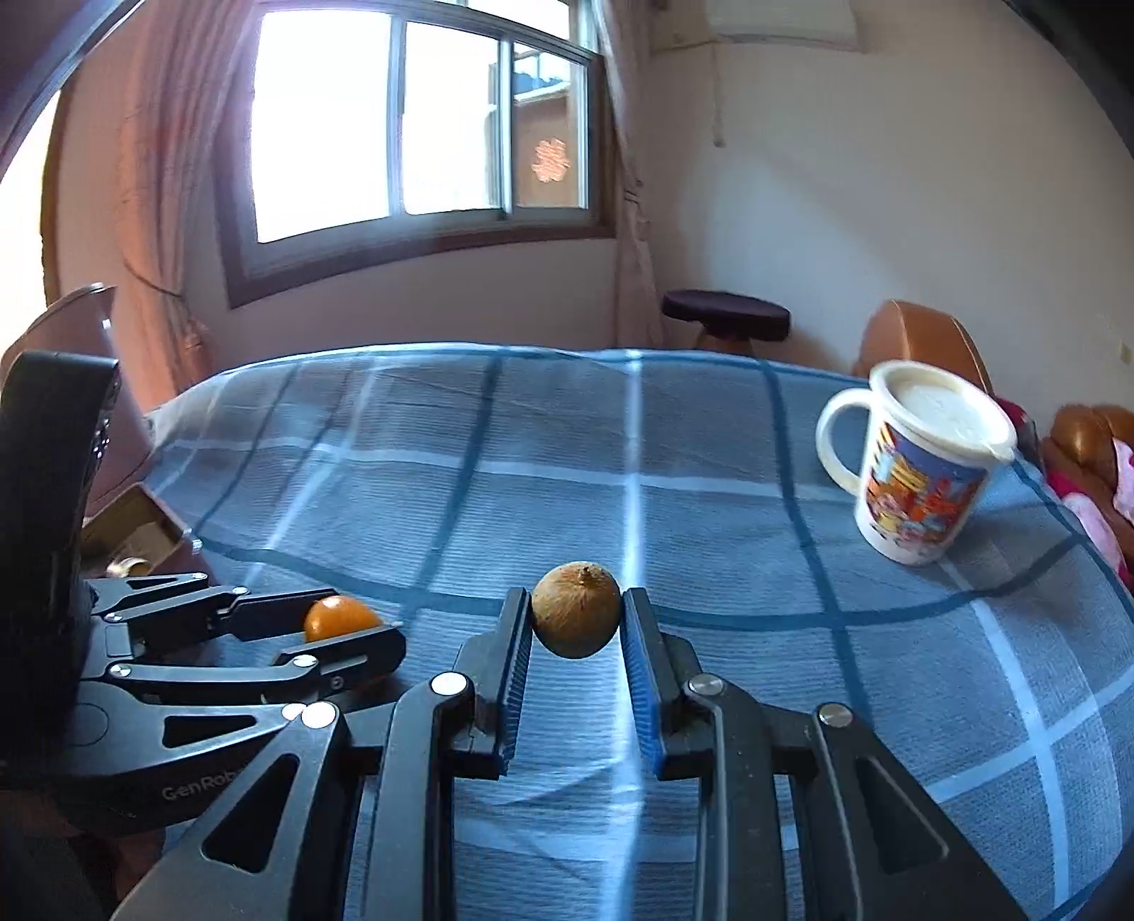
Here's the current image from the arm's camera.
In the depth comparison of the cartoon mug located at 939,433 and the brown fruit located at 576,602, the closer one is the brown fruit.
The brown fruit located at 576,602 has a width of 2 centimetres.
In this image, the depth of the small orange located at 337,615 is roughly 15 centimetres.
